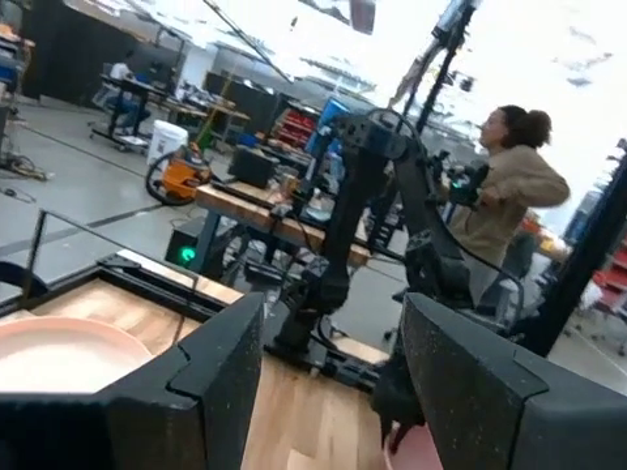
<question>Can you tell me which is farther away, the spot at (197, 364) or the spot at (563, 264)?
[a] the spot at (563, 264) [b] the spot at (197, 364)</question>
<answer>a</answer>
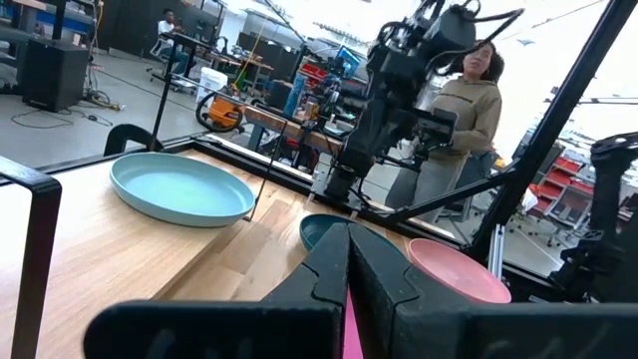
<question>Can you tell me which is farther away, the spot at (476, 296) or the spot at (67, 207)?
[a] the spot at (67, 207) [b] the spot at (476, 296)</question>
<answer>b</answer>
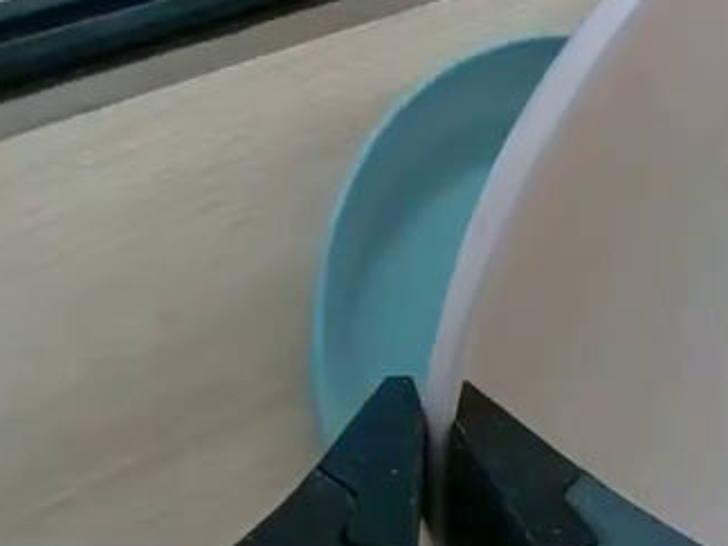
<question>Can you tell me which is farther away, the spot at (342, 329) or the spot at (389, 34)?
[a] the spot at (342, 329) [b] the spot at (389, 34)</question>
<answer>b</answer>
